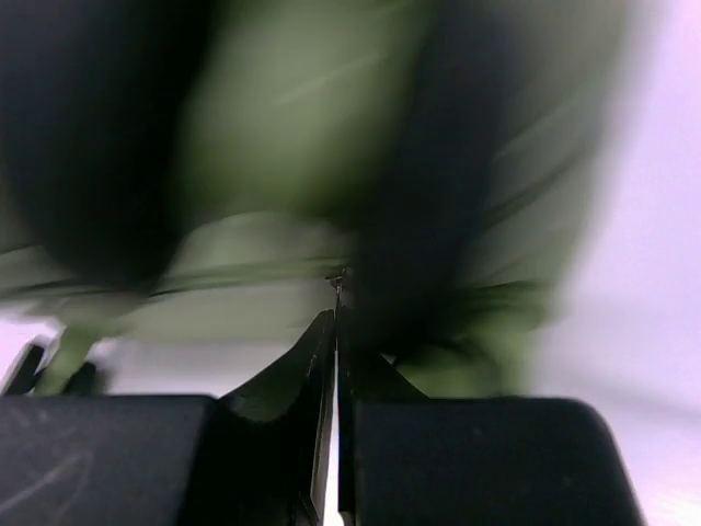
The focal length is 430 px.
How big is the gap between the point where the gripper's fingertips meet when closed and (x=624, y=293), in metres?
0.14

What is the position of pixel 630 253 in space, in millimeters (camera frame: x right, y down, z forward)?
(132, -6, 204)

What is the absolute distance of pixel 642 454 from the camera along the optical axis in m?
0.16

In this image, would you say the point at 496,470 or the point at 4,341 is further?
the point at 4,341

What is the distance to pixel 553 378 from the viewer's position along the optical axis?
0.622 ft

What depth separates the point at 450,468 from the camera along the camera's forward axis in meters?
0.03

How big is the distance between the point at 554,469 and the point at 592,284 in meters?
0.20

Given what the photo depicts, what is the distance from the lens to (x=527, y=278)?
0.681 ft

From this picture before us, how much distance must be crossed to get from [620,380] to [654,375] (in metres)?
0.01

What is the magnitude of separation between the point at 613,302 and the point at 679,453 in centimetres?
6.4

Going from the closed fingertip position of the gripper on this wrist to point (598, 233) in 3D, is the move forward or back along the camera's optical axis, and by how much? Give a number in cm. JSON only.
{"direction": "forward", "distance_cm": 6.5}

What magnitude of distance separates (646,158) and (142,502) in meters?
0.27

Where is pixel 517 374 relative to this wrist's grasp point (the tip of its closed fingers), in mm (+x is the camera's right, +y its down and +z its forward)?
(80, 30, 46)

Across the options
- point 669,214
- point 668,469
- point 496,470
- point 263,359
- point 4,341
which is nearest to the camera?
point 496,470

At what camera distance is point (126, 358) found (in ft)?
1.08

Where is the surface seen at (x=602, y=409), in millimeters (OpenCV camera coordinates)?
(103, 59, 176)

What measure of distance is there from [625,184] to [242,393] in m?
0.23

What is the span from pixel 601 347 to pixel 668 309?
0.105ft

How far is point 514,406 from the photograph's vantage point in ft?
0.11

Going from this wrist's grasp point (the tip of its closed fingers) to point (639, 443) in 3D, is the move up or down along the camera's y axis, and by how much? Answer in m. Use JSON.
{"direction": "down", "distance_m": 0.049}

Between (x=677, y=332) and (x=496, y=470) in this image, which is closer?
(x=496, y=470)

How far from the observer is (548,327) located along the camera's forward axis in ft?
0.66

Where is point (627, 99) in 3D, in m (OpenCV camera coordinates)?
(0.160, -0.097, 0.250)

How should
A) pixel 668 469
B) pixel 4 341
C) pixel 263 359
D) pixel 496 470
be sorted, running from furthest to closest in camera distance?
pixel 4 341 → pixel 263 359 → pixel 668 469 → pixel 496 470

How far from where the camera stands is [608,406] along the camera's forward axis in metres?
0.18

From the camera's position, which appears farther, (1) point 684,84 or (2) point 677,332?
(1) point 684,84

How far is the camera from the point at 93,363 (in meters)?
0.34
